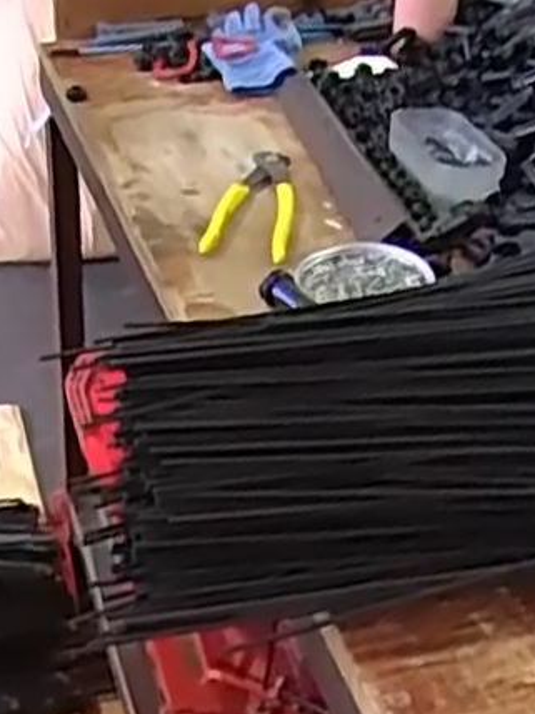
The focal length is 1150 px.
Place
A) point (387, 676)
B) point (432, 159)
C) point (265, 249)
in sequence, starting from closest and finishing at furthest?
1. point (387, 676)
2. point (265, 249)
3. point (432, 159)

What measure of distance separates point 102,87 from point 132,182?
0.218 metres

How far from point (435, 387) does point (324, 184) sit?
396 mm

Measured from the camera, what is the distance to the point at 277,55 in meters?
1.065

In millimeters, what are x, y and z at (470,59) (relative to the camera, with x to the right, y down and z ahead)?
(191, -278, 1054)

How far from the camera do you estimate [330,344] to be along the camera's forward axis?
543 mm

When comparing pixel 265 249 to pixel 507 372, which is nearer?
pixel 507 372

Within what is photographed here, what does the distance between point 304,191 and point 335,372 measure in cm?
38.6

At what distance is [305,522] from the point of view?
1.684 ft

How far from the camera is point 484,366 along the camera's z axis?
1.786ft

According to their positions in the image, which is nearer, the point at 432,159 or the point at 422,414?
the point at 422,414

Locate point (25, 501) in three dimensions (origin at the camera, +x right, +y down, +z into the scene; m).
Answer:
(-0.327, 0.192, 1.591)

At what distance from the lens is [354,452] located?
1.702 feet

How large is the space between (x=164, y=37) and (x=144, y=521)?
2.490 ft

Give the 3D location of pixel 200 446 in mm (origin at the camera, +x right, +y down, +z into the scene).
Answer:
(-29, 39, 516)

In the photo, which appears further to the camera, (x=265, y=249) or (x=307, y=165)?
(x=307, y=165)

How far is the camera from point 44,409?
70.36 inches

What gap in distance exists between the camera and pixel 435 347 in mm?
545

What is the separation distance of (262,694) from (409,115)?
67.9cm

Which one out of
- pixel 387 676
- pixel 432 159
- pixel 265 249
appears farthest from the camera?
pixel 432 159

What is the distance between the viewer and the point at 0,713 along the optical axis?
4.258 ft

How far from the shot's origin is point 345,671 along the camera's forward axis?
51.0 centimetres
